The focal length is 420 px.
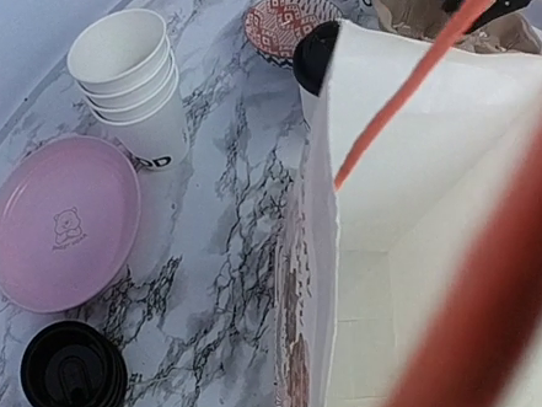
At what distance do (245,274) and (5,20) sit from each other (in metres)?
0.45

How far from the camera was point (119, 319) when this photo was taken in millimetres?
381

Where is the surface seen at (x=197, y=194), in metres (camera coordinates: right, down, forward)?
(-0.077, -0.009, 0.430)

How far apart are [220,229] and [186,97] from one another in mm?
176

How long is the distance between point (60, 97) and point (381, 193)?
456 millimetres

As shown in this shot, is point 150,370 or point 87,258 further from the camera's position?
point 87,258

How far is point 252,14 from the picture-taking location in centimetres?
46.6

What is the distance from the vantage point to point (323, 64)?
338 mm

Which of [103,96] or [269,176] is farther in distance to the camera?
[269,176]

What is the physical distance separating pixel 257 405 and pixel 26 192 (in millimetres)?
347

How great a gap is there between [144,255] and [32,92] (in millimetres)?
318

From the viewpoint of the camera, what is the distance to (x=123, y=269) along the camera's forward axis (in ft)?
1.32

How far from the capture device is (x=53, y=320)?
0.38 meters

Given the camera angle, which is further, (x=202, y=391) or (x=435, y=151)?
(x=202, y=391)

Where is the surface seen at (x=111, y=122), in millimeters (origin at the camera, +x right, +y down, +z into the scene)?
(-140, -71, 341)

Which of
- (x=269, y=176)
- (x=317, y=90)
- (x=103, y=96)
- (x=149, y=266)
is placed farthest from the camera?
(x=269, y=176)

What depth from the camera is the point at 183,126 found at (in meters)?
0.41

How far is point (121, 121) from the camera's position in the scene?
343 mm

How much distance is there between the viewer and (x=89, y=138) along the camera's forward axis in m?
0.44

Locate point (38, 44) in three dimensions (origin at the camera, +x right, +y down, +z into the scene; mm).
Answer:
(-334, -224, 502)

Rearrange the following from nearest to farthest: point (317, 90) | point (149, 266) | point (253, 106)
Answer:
1. point (317, 90)
2. point (149, 266)
3. point (253, 106)

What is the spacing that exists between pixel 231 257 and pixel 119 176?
0.15 m

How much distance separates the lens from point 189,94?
1.595 ft
